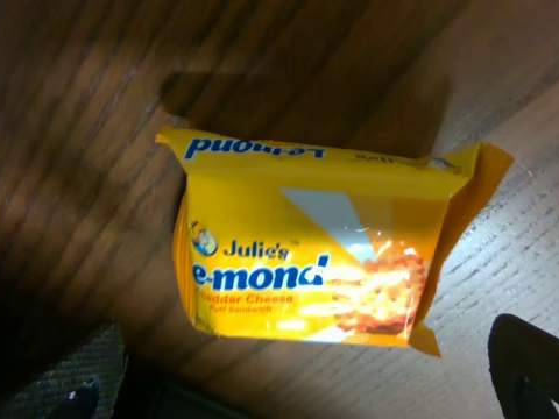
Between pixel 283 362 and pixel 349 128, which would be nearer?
pixel 349 128

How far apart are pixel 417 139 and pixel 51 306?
132 millimetres

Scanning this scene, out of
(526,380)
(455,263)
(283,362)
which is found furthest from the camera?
(283,362)

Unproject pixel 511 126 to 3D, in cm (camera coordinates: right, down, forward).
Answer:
(5.9, -2.1, 9.2)

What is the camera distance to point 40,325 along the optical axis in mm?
141

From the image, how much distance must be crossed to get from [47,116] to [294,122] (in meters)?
0.064

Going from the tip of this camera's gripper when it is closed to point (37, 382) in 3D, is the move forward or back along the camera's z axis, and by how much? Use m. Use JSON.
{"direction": "back", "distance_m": 0.027}

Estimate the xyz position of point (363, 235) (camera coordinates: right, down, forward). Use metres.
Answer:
(0.019, 0.006, 0.083)

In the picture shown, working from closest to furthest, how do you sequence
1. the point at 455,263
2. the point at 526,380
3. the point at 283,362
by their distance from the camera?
the point at 526,380
the point at 455,263
the point at 283,362

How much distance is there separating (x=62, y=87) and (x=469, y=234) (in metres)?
0.117

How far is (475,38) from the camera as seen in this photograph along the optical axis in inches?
3.27

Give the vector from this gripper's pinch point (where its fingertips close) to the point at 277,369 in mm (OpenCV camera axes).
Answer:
(-6, 27, 50)

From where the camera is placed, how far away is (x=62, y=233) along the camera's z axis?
12.0 centimetres

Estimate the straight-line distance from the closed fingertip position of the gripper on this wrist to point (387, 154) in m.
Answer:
0.054

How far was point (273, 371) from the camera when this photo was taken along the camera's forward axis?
14.5 centimetres

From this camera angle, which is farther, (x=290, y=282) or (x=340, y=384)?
(x=340, y=384)

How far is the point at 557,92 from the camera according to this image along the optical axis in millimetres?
87

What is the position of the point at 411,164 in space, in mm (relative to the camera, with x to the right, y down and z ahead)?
(30, -10, 84)

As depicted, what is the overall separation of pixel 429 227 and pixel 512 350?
0.034 metres

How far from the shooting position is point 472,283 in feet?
0.385

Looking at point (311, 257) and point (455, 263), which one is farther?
point (455, 263)

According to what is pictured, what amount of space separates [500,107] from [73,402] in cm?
11.9

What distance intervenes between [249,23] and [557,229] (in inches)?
4.03

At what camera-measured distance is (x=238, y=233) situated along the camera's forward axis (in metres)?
0.084

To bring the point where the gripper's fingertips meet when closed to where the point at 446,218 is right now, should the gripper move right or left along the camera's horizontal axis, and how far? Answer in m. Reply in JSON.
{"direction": "right", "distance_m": 0.033}

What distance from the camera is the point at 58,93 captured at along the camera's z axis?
0.321 ft

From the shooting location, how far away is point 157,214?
114 mm
